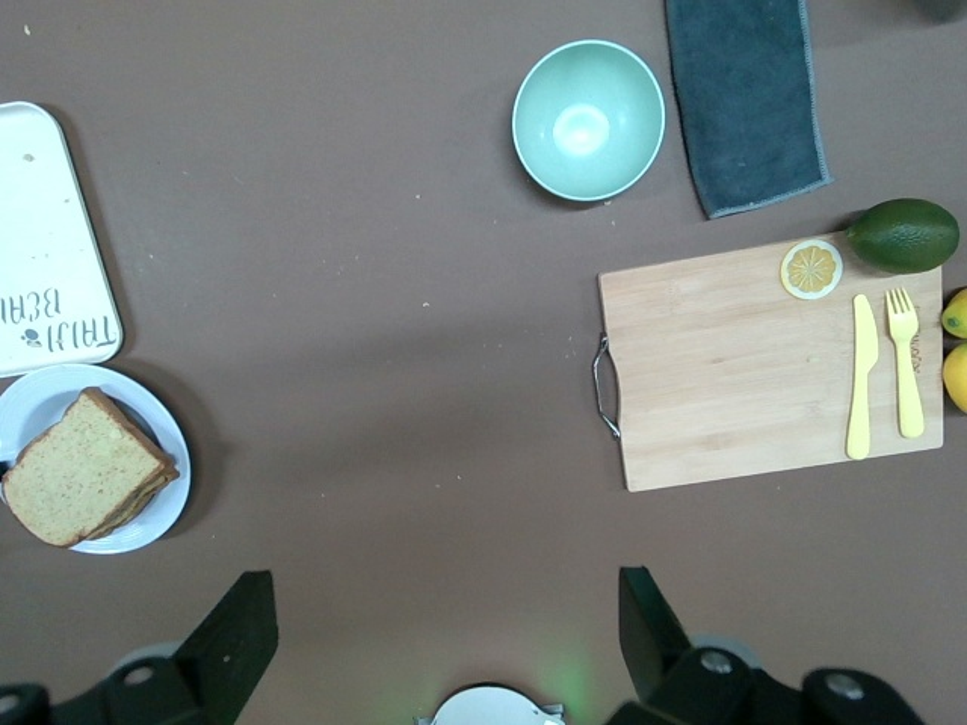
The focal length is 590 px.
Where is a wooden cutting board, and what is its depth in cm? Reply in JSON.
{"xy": [733, 369], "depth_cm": 59.5}
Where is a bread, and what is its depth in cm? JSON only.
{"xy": [85, 476], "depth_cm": 59.5}
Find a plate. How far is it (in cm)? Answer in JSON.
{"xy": [38, 399], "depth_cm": 62.5}
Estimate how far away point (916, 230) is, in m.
0.500
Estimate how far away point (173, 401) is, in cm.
64.8
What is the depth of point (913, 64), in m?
0.537
